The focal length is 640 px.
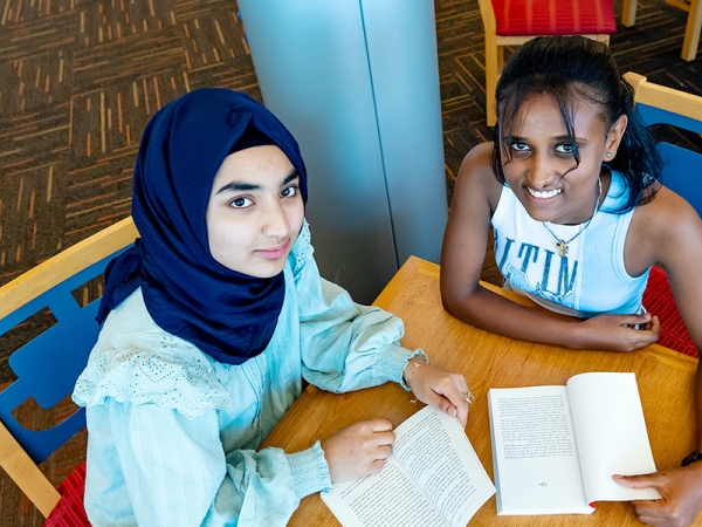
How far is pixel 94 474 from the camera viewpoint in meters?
1.03

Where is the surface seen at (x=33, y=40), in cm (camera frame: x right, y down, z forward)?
(-184, -130, 387)

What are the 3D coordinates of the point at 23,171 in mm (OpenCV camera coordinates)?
(-1495, -421, 3055)

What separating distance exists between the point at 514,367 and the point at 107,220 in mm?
2115

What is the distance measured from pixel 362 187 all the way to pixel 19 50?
121 inches

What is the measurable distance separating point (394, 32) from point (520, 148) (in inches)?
20.9

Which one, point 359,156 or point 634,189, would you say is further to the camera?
point 359,156

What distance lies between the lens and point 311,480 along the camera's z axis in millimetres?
936

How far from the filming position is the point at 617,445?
0.90 metres

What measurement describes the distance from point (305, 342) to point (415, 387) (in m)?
0.27

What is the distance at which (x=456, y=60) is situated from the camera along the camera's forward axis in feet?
10.6

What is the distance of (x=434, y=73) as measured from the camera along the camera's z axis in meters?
1.60

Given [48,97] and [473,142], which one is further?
[48,97]

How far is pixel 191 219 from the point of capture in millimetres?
918

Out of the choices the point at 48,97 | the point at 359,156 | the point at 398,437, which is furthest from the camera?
the point at 48,97

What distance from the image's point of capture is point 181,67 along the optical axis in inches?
136

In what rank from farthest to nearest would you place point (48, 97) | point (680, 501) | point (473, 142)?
1. point (48, 97)
2. point (473, 142)
3. point (680, 501)

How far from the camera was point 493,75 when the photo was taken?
103 inches

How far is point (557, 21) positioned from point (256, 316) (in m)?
1.86

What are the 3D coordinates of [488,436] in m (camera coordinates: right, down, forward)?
(0.21, 0.27, 0.98)

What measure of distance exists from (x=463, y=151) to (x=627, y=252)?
1.65m

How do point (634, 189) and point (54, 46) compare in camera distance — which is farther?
point (54, 46)

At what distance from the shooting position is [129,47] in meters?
3.68
